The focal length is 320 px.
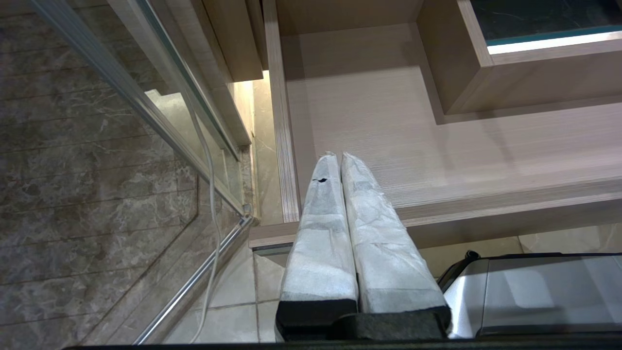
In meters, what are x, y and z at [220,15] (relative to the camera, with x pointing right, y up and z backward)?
(-0.125, 0.239, -0.449)

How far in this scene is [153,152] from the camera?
0.734m

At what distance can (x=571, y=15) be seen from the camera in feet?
1.947

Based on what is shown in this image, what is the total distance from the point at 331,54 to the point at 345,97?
0.089m

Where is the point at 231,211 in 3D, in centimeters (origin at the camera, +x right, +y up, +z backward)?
(-16.0, -6.4, -66.2)

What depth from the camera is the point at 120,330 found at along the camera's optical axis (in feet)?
1.942

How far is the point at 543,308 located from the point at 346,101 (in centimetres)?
40.2

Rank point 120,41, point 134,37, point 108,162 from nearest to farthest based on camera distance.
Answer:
point 120,41, point 134,37, point 108,162

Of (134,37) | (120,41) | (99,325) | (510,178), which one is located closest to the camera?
(120,41)

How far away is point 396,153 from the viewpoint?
473mm

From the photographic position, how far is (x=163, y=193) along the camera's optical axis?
695 millimetres

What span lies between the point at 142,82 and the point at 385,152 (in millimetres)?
331

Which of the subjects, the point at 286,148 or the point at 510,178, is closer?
the point at 286,148

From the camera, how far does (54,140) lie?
0.747 metres

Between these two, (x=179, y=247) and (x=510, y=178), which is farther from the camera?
(x=179, y=247)

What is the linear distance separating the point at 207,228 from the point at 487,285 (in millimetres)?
509

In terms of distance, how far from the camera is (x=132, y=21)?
29.0cm

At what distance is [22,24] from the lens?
2.865 ft

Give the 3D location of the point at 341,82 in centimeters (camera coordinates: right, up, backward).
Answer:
(5.7, 16.4, -51.7)

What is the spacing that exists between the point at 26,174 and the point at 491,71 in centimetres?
93.9

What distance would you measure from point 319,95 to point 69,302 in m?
0.620

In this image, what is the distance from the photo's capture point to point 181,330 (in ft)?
2.000

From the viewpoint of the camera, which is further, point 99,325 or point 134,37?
point 99,325
